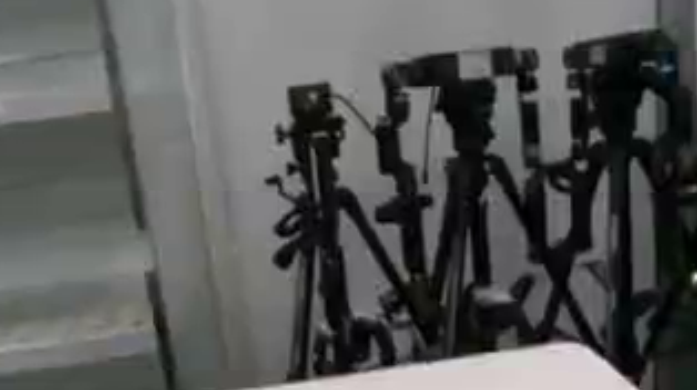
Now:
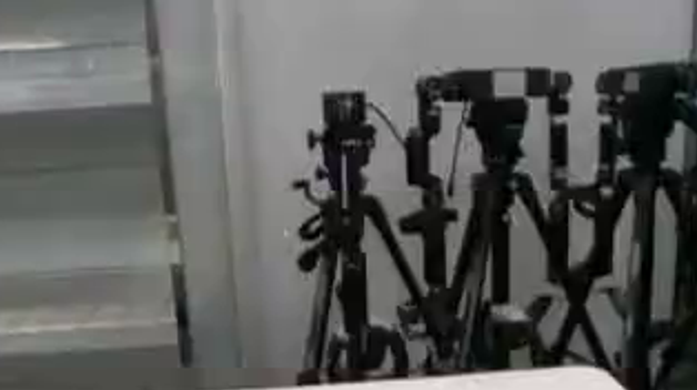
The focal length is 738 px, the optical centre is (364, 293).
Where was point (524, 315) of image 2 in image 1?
[508, 296]
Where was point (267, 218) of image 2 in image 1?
[241, 218]
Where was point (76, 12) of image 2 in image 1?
[32, 23]
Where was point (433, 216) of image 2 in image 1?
[409, 203]
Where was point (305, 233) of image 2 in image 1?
[281, 230]
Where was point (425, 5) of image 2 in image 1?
out of view
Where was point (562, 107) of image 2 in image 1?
[531, 84]
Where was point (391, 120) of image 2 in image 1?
[359, 110]
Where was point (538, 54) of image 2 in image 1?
[503, 33]
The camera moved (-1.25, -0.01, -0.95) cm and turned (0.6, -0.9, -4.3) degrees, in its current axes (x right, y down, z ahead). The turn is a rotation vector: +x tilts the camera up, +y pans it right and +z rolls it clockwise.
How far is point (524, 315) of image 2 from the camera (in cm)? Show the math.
Match in image 1: (508, 296)
Lens distortion: small
Without the rotation = (508, 296) rotated by (-0.6, 0.9, 4.3) degrees = (519, 315)
Parallax in x = 519 - 524 = -5 px, too small to triangulate
Estimated depth ~ 135.5 cm
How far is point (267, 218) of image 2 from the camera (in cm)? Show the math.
Match in image 1: (241, 218)
Lens distortion: small
Without the rotation = (241, 218) rotated by (-0.6, 0.9, 4.3) degrees = (259, 217)
Parallax in x = 259 - 267 = -8 px, too small to triangulate
Estimated depth ~ 166.4 cm
